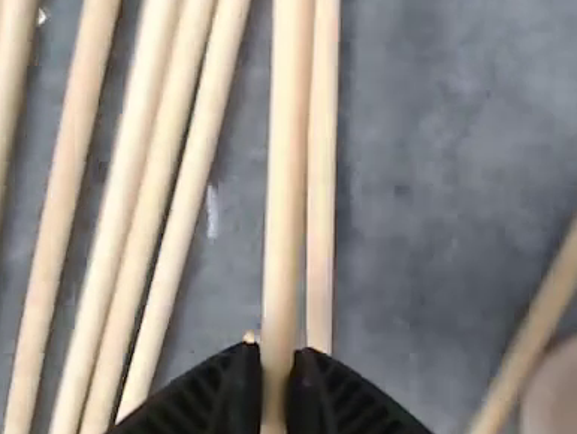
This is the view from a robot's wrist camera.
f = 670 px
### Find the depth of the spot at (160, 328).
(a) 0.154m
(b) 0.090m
(a) 0.154m

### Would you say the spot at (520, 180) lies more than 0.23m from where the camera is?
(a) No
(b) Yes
(a) No

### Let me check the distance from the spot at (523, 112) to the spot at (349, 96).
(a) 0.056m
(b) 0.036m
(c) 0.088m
(b) 0.036m

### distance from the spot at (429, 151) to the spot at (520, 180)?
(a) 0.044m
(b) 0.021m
(b) 0.021m

